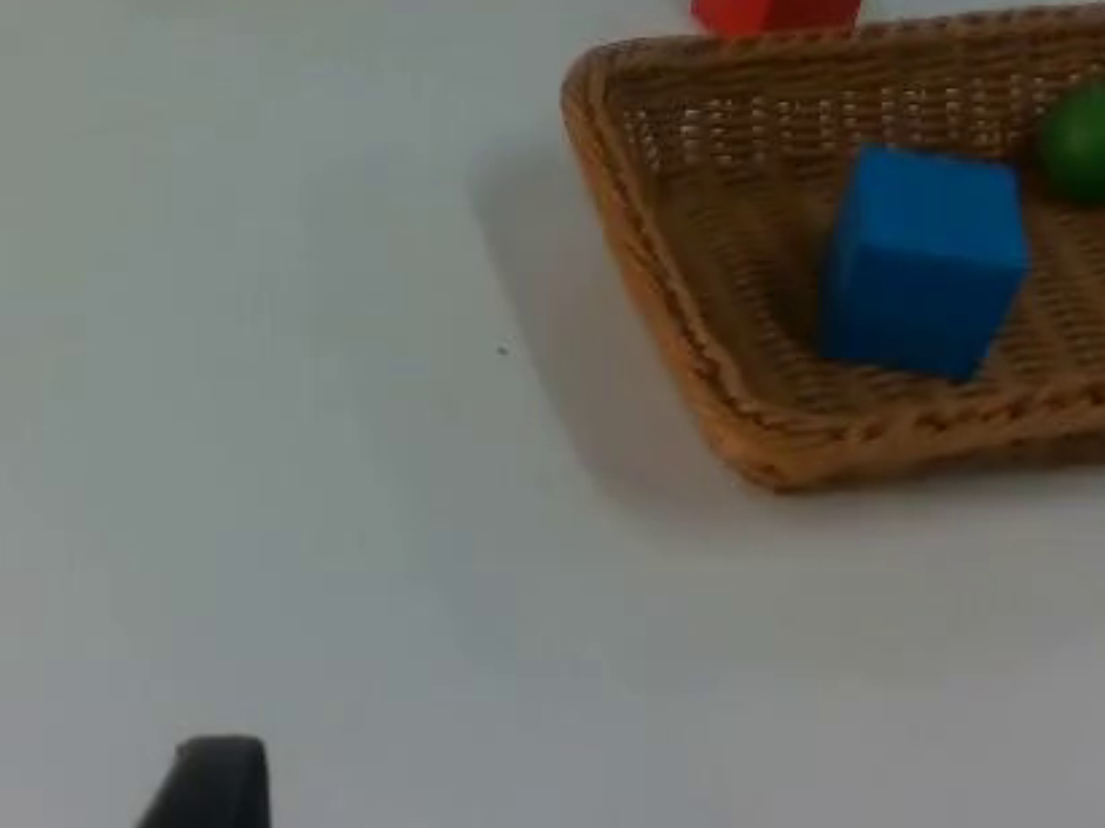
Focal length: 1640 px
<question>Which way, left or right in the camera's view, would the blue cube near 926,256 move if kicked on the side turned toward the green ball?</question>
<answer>left</answer>
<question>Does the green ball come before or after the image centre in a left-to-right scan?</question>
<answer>after</answer>
